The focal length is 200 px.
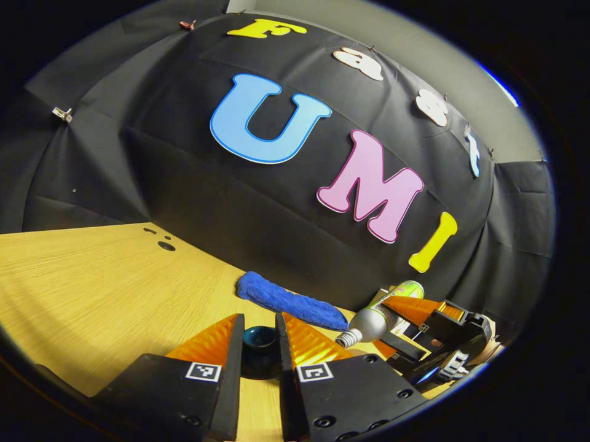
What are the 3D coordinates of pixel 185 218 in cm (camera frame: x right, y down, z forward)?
(-37.8, -1.3, 61.9)

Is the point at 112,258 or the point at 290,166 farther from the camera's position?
the point at 290,166

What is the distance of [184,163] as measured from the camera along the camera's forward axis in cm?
55.6

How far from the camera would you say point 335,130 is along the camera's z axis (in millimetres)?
625

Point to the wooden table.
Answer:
(101,288)

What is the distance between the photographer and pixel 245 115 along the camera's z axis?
21.70 inches

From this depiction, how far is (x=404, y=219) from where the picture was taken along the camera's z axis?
0.699 m

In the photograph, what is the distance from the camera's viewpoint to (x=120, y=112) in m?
0.396

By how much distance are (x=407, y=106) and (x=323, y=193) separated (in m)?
0.720

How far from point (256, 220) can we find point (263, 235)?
6.0cm

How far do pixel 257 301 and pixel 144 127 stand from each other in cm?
74.3

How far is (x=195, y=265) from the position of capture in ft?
1.627

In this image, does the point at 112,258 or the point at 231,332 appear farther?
the point at 112,258

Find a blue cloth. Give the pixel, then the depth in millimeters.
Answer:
[292, 301], 505 millimeters

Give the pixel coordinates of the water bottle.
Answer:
(375, 319)

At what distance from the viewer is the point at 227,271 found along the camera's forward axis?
58.4 centimetres

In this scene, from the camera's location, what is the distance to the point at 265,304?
1.413 feet

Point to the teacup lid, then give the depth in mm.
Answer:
(260, 350), 96 mm

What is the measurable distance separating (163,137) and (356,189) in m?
0.688

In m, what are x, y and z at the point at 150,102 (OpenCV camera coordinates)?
(-0.498, -0.512, 0.450)
